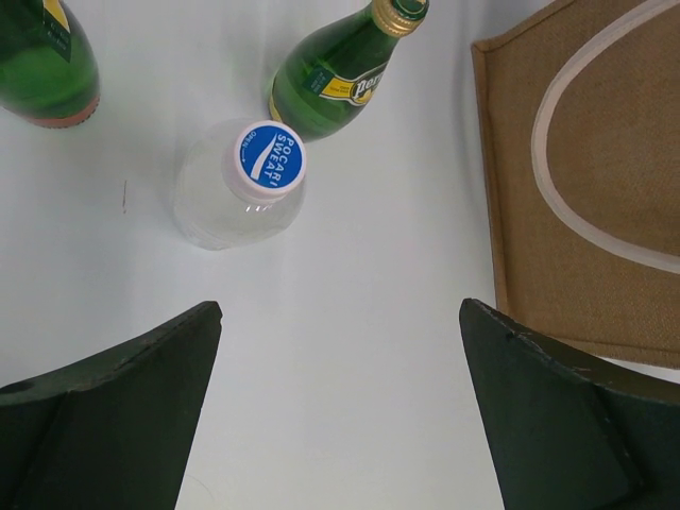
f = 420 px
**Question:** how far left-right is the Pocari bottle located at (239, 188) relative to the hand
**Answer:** Estimate: 39 mm left.

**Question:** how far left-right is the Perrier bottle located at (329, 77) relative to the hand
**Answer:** Estimate: 6 mm left.

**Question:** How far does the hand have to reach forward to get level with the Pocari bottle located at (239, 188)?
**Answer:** The Pocari bottle located at (239, 188) is 45 mm ahead.

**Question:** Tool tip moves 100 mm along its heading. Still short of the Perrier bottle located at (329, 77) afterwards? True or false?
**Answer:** true

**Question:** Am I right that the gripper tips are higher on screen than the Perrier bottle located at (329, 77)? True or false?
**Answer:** False.

